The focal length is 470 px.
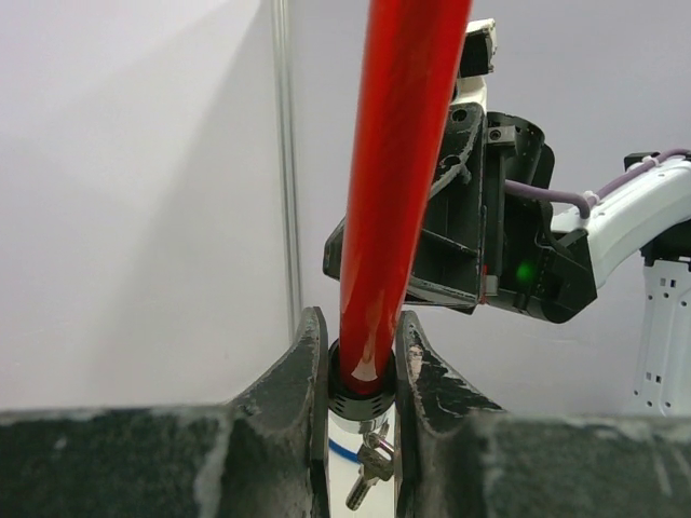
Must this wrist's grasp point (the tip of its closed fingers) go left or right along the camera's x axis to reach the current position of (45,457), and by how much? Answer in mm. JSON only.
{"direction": "left", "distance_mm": 28}

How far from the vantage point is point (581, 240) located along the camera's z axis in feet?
1.095

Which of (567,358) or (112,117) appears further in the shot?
(567,358)

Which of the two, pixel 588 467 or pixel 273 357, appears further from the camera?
pixel 273 357

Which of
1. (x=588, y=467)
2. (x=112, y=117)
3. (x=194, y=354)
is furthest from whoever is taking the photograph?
(x=194, y=354)

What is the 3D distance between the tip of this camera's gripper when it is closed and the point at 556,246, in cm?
22.2

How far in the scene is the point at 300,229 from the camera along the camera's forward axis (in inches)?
44.61

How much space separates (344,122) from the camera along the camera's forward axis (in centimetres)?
102.0

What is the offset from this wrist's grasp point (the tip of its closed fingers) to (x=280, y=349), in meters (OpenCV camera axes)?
(-0.164, 0.200, 0.996)

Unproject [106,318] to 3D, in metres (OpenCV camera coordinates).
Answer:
(-0.389, 0.098, 0.782)

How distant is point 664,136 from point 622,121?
6.7 cm

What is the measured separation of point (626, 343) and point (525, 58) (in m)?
0.529

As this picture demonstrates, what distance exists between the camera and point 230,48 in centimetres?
97.1

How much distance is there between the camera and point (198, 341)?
0.940 metres

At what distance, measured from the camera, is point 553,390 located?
86.0cm

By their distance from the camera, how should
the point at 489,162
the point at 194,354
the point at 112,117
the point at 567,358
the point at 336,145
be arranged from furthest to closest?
the point at 336,145 → the point at 194,354 → the point at 567,358 → the point at 112,117 → the point at 489,162

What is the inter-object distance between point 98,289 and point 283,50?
2.144ft

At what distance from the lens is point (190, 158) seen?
904mm

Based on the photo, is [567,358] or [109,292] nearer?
[109,292]

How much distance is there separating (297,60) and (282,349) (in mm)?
677

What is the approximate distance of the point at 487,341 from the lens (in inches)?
35.94

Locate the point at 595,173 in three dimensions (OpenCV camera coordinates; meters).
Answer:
(0.424, -0.146, 0.765)

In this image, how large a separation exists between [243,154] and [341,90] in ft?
0.834

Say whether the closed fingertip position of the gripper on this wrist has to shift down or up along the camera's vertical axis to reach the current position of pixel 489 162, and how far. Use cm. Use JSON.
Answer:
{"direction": "up", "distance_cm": 6.9}

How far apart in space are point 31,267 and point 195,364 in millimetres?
351

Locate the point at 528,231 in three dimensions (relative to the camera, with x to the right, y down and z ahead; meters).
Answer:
(0.129, -0.019, 0.321)

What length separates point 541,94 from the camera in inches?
31.23
